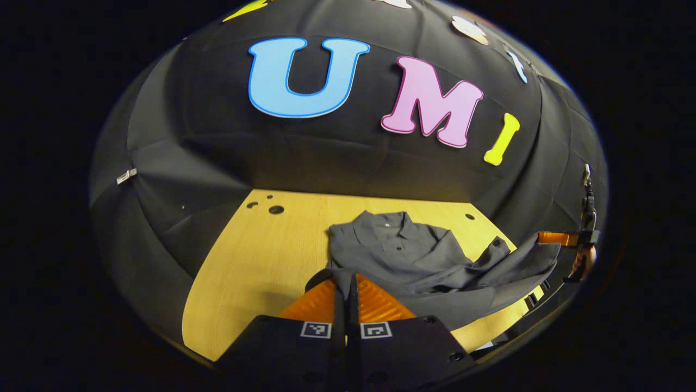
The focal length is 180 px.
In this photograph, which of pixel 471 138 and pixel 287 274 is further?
pixel 471 138

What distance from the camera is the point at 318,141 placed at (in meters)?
0.512

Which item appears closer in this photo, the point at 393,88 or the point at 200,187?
the point at 393,88

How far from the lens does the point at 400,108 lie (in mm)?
445

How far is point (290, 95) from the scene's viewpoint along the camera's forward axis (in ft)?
1.268

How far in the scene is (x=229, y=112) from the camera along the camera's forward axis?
0.380 m

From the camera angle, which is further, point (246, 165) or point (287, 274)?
point (246, 165)

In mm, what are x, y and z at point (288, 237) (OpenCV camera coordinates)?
(-169, 123, 467)

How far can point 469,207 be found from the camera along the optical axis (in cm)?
76.1

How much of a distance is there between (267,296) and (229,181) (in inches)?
21.03

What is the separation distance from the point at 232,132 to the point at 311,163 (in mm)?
303

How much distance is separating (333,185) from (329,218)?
157 millimetres

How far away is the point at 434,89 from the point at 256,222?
0.748m

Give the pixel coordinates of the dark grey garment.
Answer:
(413, 261)

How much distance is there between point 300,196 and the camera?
2.198ft

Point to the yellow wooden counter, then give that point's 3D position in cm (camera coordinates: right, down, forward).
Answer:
(255, 256), at (-23.6, 16.4, 38.2)

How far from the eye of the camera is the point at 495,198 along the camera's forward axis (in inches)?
29.57

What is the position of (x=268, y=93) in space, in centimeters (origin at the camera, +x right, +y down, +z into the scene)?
(-22.2, -33.8, 36.8)

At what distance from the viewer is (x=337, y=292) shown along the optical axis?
0.107 metres
